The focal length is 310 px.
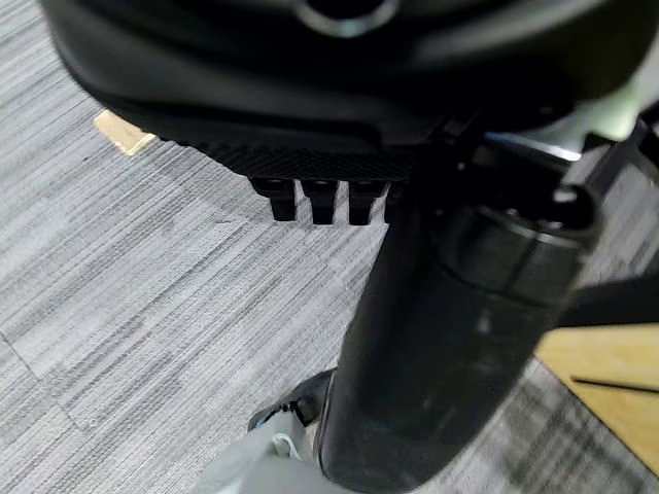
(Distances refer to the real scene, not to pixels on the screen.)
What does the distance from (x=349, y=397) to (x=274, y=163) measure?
6.0cm

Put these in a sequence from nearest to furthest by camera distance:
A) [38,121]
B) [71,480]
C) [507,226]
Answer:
1. [507,226]
2. [71,480]
3. [38,121]

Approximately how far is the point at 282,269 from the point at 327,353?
0.613 ft

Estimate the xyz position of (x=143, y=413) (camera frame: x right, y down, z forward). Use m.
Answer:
(-0.351, 0.263, 0.543)

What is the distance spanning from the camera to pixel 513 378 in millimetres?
58

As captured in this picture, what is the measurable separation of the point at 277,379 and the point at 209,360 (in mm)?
128

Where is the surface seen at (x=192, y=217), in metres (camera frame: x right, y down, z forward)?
(-0.312, -0.087, 0.634)

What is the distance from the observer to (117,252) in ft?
1.974

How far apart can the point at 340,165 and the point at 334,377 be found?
2.18 inches

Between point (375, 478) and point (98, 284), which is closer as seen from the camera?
point (375, 478)

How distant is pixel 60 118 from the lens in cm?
65.7

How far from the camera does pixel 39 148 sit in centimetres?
63.5

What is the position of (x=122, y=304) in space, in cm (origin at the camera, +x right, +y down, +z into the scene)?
(-41.5, 8.0, 58.0)

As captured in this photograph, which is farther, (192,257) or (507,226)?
(192,257)

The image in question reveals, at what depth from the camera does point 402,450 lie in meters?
0.070

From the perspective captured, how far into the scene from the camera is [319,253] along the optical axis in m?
0.642

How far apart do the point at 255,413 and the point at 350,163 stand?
23.21 inches

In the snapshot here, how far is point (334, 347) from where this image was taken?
600 mm

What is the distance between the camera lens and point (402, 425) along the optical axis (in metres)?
0.067

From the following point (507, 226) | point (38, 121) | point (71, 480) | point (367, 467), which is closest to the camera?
point (507, 226)

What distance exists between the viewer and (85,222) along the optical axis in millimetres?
609

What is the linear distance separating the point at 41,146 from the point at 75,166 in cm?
8.8

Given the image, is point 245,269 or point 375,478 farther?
point 245,269
